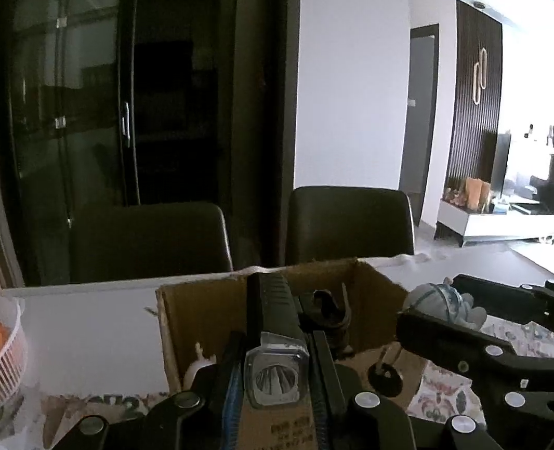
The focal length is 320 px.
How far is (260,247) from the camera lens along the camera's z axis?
1.81 meters

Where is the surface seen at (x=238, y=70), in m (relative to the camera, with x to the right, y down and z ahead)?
(-0.186, -0.772, 1.451)

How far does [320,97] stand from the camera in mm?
1363

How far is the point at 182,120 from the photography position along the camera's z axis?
1431 mm

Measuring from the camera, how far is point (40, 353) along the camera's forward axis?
0.36m

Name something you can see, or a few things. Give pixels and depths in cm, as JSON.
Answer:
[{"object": "figurine", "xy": [435, 301], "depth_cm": 12.6}, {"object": "open cardboard box", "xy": [202, 322], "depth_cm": 31.7}, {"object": "black flashlight", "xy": [274, 348], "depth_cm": 9.6}]

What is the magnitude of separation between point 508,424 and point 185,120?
5.151ft

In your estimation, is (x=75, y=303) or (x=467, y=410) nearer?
(x=467, y=410)

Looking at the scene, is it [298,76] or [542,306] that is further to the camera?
[298,76]

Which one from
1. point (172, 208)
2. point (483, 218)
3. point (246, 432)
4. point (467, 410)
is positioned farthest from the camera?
point (483, 218)

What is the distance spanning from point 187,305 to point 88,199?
1351mm

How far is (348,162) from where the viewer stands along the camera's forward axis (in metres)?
1.51

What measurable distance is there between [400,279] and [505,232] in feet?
8.76

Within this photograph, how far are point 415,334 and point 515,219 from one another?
321.9 centimetres

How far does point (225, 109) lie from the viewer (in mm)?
1522

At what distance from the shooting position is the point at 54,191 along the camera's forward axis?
50.87 inches

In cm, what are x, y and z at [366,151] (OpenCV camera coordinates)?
(43.7, -37.0, 151.5)

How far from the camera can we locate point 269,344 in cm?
9.8
